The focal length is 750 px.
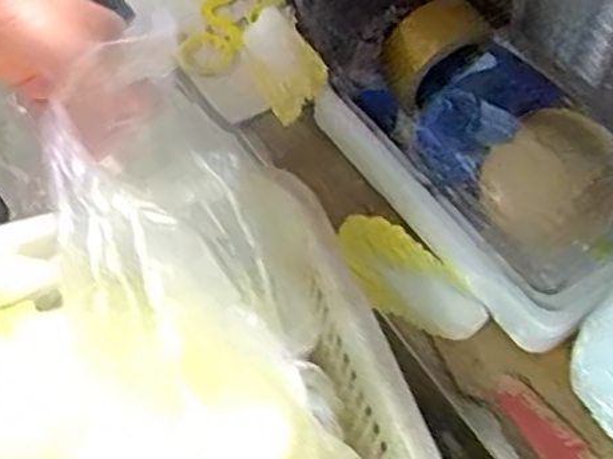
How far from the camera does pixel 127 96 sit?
0.440m

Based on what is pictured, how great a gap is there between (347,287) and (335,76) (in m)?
0.201

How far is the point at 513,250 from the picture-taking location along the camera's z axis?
0.540 meters

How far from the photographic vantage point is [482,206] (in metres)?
0.554

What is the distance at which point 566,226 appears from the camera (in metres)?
0.515

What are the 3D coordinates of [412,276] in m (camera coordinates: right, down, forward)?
(0.082, 0.037, 0.584)

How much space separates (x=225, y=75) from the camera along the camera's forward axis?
69.5 cm

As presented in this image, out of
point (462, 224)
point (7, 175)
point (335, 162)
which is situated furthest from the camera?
point (7, 175)

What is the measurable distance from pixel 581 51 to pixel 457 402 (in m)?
0.280

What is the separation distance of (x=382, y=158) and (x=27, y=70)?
299 mm

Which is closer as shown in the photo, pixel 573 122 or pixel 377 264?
pixel 573 122

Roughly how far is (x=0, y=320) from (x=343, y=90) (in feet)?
1.041

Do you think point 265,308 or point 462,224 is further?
point 462,224

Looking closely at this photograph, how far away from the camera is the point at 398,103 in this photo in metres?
0.596

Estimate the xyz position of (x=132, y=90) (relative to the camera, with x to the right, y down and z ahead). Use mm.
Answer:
(-102, -82, 443)

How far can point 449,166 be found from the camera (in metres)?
0.569

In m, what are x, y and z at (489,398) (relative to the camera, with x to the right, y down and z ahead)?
(0.132, 0.122, 0.540)

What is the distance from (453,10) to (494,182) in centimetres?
15.2

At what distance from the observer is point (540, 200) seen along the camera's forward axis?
0.526 meters

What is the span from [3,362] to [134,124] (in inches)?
7.28

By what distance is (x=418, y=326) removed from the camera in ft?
1.854

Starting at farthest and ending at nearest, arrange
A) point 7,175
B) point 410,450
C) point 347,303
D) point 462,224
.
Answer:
1. point 7,175
2. point 462,224
3. point 347,303
4. point 410,450

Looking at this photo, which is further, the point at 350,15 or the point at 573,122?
the point at 350,15
